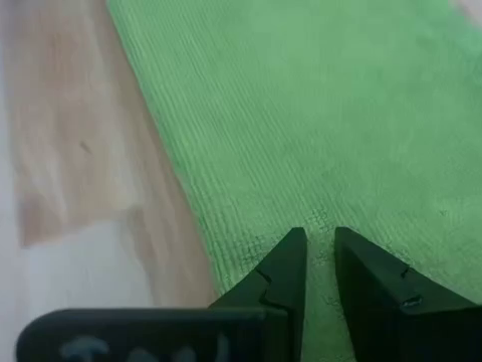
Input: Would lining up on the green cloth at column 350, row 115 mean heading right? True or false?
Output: True.
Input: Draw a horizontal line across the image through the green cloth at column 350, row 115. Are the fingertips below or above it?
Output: Below.
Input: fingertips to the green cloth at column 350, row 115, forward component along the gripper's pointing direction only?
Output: Approx. 1.7in.
